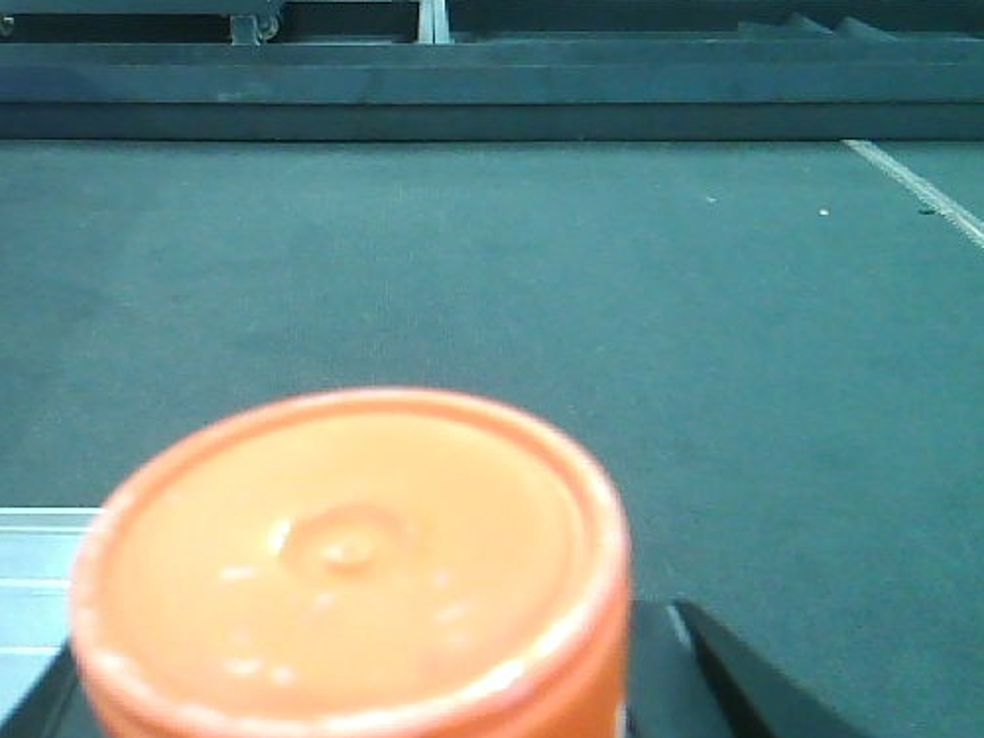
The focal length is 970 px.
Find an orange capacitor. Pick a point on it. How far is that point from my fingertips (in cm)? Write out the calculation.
Where the fingertips would meet: pixel (377, 644), depth ≈ 12.0 cm
Orange capacitor: pixel (347, 595), depth ≈ 7.3 cm
Ahead = object depth − fingertip depth = 7.3 − 12.0 = -4.7 cm
Right of the fingertips ≈ -0.2 cm
Down from the fingertips ≈ -1.5 cm
Straight-line distance = √(ahead² + right² + down²) = √((-4.7)² + (-0.2)² + (-1.5)²) = 4.9 cm
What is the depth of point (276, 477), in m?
0.09
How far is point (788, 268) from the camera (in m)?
0.79
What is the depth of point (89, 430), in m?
0.60
